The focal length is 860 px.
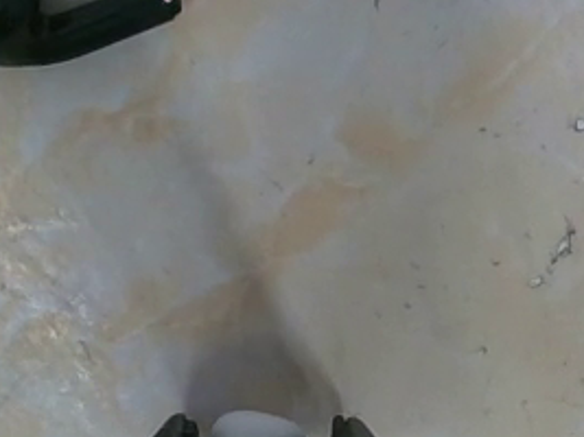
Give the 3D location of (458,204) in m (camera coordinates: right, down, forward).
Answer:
(0.026, -0.002, 0.134)

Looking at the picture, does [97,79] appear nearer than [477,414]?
Yes

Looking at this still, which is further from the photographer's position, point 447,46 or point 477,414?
point 477,414

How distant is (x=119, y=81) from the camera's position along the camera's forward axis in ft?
0.42

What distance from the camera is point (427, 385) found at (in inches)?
5.78

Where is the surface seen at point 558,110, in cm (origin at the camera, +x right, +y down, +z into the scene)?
(3.9, -1.5, 12.9)

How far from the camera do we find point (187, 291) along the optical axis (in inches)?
5.49

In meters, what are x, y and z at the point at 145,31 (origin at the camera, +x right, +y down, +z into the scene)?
(-0.020, -0.025, 0.121)

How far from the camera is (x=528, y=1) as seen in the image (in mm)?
124

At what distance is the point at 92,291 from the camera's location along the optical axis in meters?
0.14

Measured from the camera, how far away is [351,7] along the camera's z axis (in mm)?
124

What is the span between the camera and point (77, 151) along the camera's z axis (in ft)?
0.43

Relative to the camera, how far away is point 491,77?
5.02 inches

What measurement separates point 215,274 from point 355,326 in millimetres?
25

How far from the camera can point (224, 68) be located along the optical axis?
0.13m

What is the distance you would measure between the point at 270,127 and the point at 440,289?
0.126ft

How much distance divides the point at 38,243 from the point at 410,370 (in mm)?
65

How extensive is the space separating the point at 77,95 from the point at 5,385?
0.05 metres

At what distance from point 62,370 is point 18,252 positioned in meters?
0.02
